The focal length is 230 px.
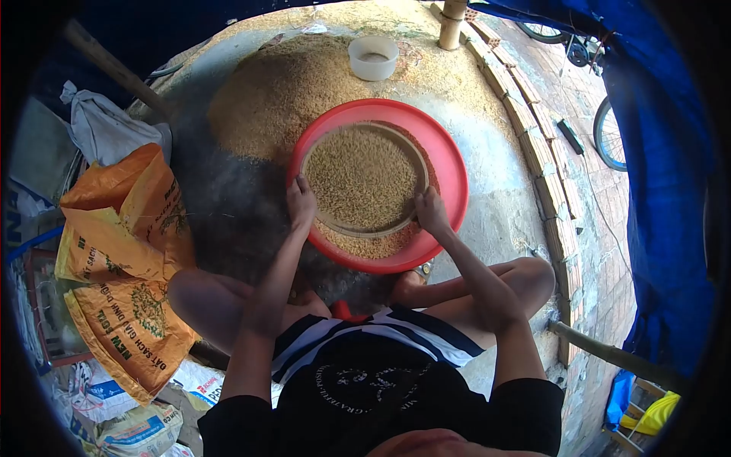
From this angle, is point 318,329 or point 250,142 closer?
point 318,329

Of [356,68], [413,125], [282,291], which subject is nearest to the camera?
[282,291]

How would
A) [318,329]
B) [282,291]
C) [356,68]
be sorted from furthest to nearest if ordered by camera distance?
1. [356,68]
2. [318,329]
3. [282,291]

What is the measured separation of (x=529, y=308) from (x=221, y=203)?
869 mm

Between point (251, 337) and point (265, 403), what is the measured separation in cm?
11.6

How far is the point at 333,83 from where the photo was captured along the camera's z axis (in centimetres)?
64.5

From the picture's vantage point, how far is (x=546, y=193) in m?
0.684

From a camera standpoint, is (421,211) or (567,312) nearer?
(421,211)

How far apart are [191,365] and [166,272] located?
11.99 inches

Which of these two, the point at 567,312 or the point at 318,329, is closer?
the point at 318,329

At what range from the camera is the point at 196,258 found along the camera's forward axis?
61.3 cm

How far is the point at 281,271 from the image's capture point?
15.27 inches

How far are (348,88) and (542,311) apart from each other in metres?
1.126

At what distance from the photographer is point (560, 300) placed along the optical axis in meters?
0.681

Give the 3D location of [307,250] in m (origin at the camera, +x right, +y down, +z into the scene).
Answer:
(-0.159, 0.067, 0.660)

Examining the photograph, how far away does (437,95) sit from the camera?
0.751 meters

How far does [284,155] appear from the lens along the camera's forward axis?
68.4cm

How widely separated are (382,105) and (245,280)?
65.7 centimetres

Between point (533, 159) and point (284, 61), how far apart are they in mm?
946

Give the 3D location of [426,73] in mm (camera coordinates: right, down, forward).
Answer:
(250, -611, 761)

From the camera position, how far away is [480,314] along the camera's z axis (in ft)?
1.217

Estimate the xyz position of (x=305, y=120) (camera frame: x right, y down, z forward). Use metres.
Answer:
(-0.182, -0.335, 0.662)

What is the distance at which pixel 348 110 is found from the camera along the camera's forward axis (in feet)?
1.969
